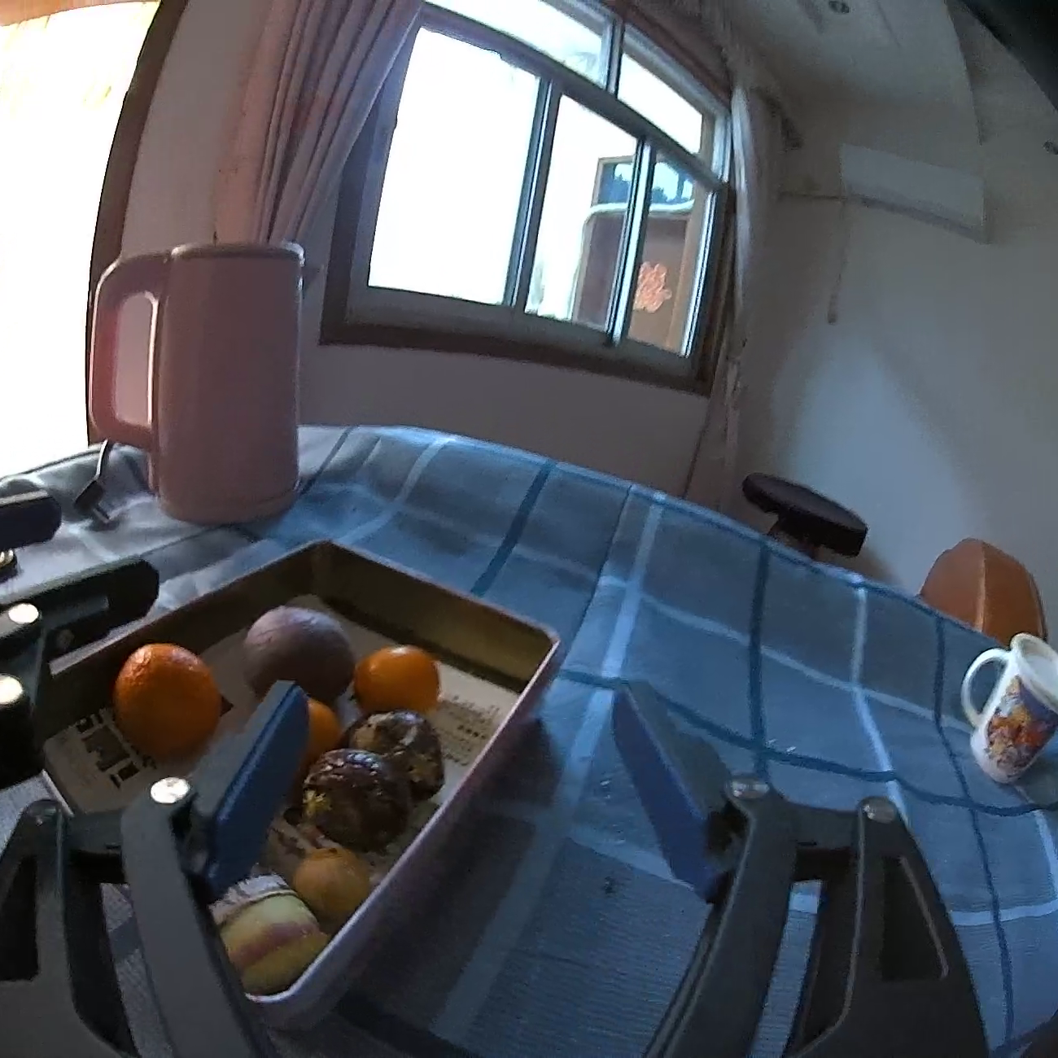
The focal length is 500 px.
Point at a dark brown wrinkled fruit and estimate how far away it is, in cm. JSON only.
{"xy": [401, 736], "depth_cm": 17.9}
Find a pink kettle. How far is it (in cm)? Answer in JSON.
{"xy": [220, 365], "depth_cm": 33.0}
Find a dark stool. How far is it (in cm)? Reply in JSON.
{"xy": [808, 519], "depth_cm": 162.1}
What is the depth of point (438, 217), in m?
1.14
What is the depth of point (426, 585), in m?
0.25
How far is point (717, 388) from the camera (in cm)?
206.8
